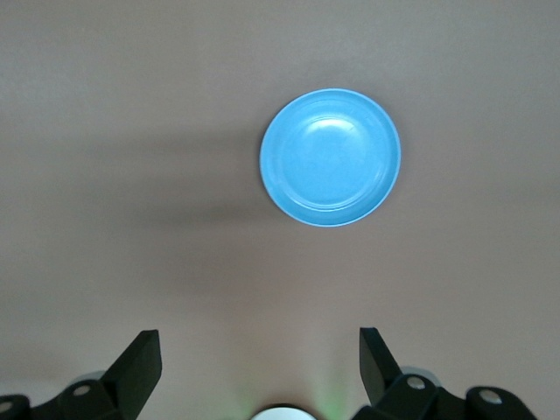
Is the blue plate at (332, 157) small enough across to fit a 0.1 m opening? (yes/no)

No

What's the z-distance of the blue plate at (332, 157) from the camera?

Around 49.3 cm

